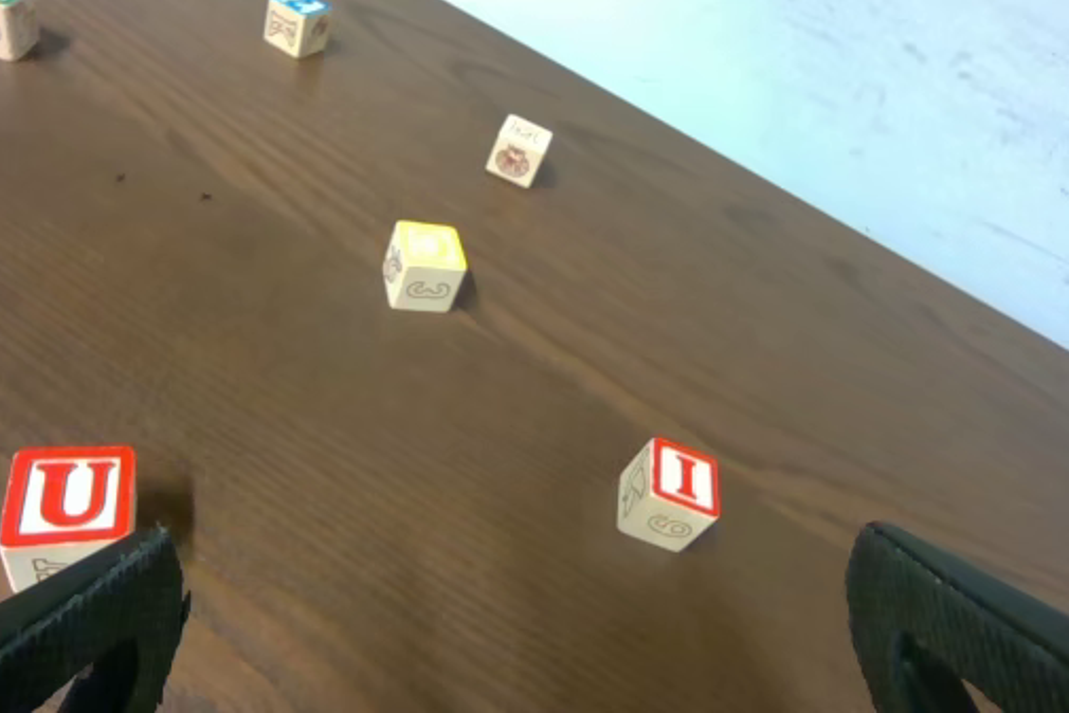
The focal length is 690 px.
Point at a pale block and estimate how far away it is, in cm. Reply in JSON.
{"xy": [521, 140], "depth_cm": 42.1}
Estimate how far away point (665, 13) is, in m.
0.560
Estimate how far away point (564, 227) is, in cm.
42.5
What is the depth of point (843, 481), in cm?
35.3
